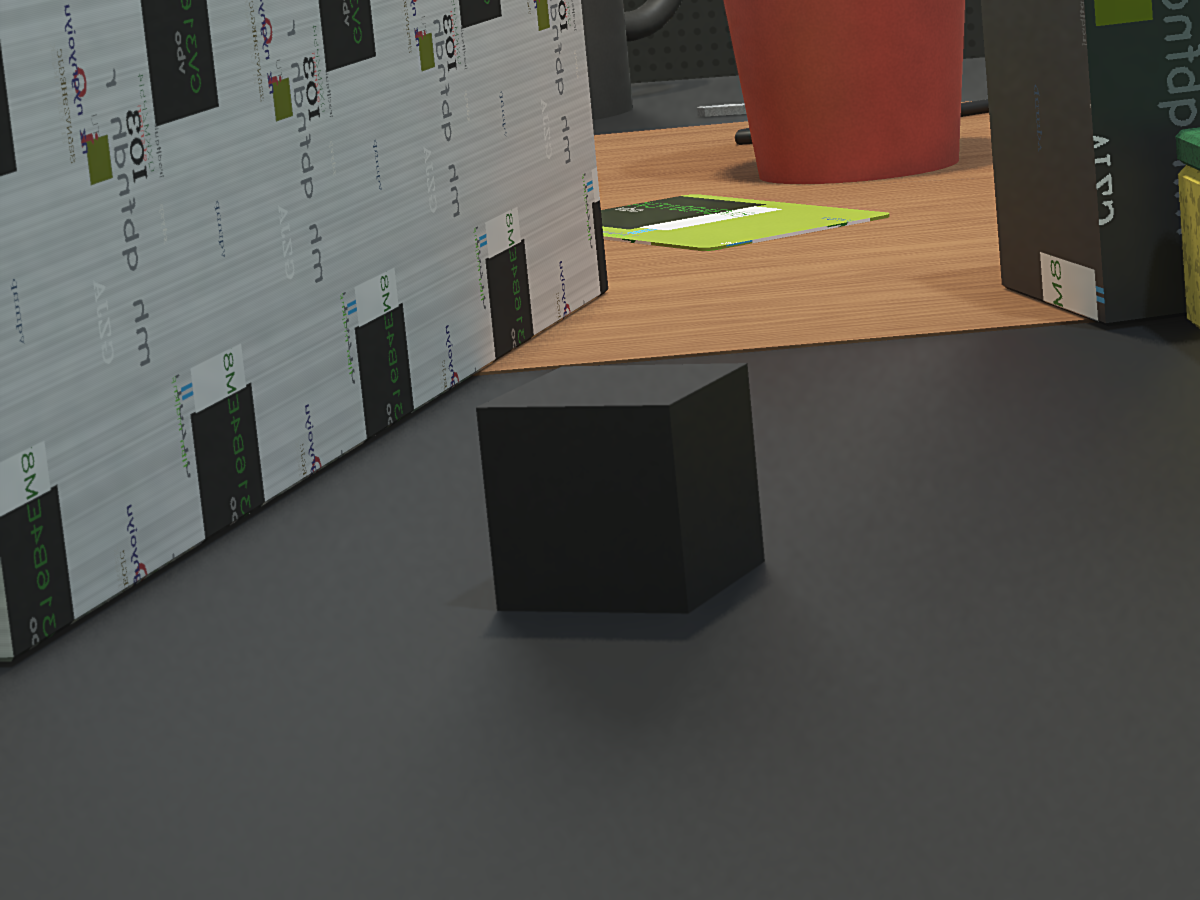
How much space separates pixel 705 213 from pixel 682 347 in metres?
0.187

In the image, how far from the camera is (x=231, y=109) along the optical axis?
0.556 m

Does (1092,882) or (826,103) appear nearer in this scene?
(1092,882)

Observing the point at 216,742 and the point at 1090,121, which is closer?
the point at 216,742

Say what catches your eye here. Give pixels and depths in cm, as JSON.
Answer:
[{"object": "card", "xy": [721, 221], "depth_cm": 84.1}]

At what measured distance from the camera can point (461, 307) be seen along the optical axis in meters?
0.659

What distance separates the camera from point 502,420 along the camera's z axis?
0.475 m

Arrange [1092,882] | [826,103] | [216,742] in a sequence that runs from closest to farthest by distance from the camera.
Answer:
[1092,882] → [216,742] → [826,103]

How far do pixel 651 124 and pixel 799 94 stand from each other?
197 millimetres

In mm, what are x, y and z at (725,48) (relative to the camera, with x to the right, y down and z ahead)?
(95, -305, 2652)

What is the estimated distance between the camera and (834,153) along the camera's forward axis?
0.895 metres

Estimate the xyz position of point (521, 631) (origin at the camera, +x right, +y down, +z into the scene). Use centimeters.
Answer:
(-1.1, 2.4, 46.9)

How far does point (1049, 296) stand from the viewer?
680 millimetres

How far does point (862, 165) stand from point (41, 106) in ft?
1.414

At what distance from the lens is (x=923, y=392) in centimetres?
60.9

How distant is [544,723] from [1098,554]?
0.317 feet

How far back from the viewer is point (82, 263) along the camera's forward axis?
50.1 cm

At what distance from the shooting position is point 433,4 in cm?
65.0
